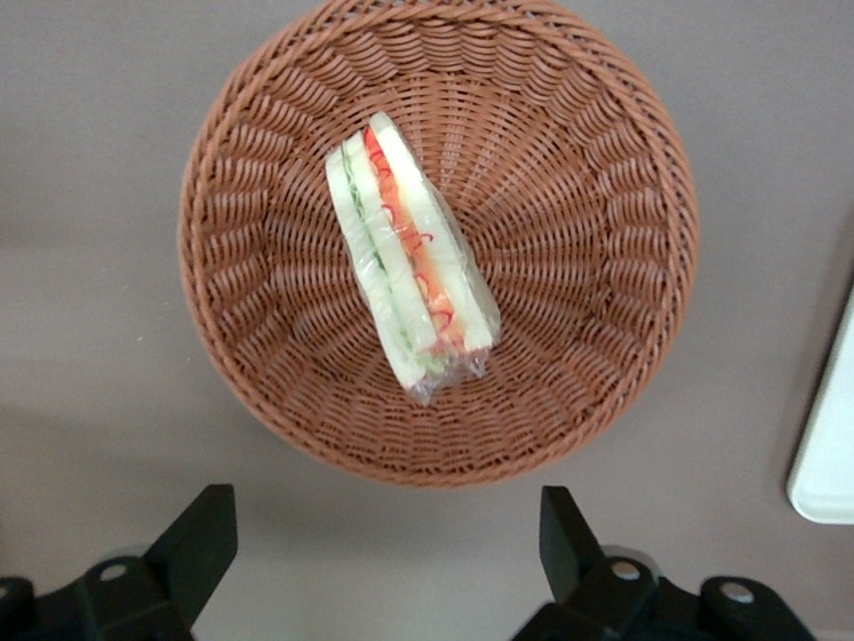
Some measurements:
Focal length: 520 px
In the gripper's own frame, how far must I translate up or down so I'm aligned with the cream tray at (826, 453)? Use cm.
8.1 cm down

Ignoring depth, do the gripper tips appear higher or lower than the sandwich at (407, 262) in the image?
lower

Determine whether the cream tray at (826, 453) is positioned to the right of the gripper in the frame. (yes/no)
yes

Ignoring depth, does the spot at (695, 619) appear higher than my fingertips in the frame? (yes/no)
no

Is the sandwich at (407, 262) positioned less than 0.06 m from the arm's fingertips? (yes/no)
no

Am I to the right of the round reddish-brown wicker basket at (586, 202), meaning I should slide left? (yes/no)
no

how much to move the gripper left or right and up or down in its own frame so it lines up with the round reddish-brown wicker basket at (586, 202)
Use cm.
10.9 cm right, 10.2 cm up

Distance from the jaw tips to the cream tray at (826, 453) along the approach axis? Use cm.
21.8 cm

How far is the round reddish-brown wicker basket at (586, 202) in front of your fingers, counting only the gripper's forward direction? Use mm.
172 mm

